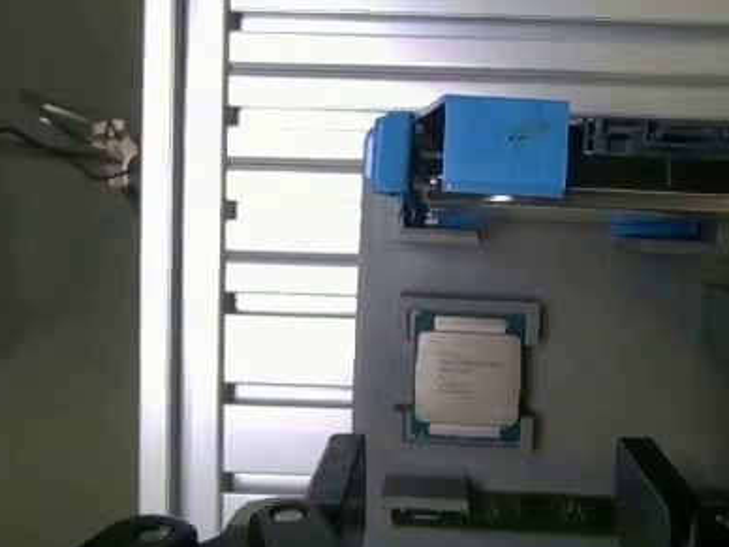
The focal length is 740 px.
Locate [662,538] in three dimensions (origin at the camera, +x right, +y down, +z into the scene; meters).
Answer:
(0.045, 0.040, 0.109)

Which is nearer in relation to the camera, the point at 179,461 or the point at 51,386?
the point at 179,461

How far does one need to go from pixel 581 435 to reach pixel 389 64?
0.578 feet

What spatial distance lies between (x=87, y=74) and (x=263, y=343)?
0.95 m

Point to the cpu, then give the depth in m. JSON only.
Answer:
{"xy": [466, 375], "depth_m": 0.296}

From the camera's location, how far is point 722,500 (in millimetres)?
303

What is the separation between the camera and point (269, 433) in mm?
330

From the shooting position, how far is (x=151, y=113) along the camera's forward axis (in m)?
0.32

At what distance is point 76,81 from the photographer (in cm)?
114.4

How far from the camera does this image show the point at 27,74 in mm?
1151

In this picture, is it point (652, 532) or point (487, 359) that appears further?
point (487, 359)

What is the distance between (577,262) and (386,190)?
0.17 meters

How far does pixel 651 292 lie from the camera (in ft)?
0.98

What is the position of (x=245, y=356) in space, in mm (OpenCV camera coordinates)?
(-51, 36, 329)

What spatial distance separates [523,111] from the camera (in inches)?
5.93

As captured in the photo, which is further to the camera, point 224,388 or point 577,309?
point 224,388

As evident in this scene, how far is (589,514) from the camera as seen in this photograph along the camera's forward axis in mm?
299

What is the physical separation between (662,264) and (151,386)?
22.4cm
